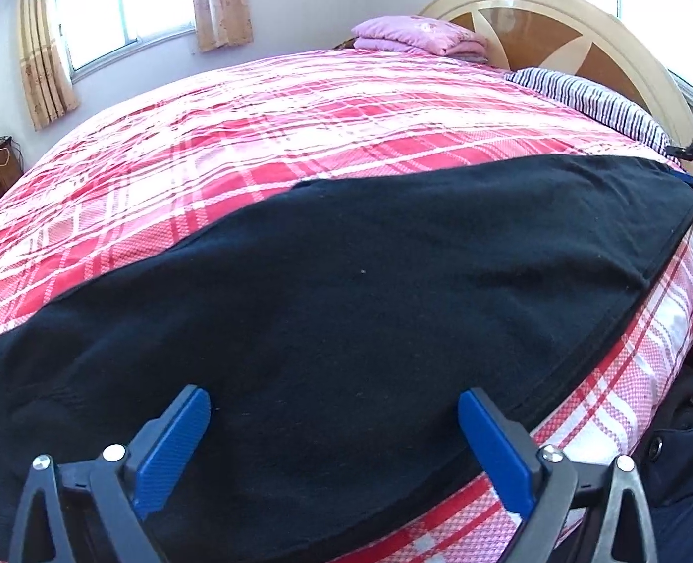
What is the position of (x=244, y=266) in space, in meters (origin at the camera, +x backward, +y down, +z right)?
(-0.130, -0.007, -0.045)

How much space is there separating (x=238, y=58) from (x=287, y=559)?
2358 millimetres

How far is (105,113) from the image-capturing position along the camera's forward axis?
73.8 cm

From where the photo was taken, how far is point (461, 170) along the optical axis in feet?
0.651

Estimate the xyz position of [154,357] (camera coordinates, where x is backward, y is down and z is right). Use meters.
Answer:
(-0.103, 0.030, -0.078)

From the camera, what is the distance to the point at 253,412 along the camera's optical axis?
96 mm

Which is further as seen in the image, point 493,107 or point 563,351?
point 493,107

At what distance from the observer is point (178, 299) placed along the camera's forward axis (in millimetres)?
118

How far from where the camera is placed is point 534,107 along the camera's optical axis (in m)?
0.478

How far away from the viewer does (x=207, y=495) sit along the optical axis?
0.075m

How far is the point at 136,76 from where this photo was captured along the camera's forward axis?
4.327 feet

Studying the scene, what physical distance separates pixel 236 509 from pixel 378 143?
0.282 meters

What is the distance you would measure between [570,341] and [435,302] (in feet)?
0.252

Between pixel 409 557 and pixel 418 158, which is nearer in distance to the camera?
pixel 409 557

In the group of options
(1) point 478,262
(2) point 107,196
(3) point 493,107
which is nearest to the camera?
(1) point 478,262

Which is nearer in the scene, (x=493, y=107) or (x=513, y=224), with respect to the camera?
(x=513, y=224)

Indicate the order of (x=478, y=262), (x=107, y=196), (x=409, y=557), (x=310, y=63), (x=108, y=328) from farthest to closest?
(x=310, y=63)
(x=107, y=196)
(x=478, y=262)
(x=108, y=328)
(x=409, y=557)

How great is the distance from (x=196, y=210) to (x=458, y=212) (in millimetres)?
165

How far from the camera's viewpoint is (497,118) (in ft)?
1.146

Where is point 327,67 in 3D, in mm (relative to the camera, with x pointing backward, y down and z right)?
(-638, -551, -42)

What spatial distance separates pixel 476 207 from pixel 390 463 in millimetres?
145

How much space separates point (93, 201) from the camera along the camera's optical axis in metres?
0.214

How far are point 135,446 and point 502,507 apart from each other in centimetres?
13.2
